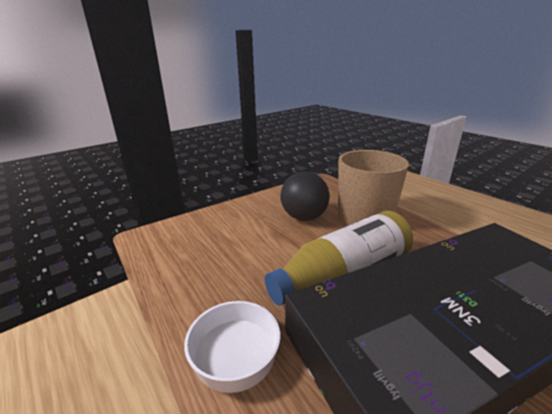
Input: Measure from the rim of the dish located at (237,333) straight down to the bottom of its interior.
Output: approx. 0.017 metres
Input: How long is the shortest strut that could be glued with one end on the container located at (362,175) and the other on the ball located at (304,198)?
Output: approx. 0.012 metres
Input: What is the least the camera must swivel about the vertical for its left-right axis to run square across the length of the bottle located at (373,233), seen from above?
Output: approx. 57°
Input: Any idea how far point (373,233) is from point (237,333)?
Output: approx. 0.160 metres
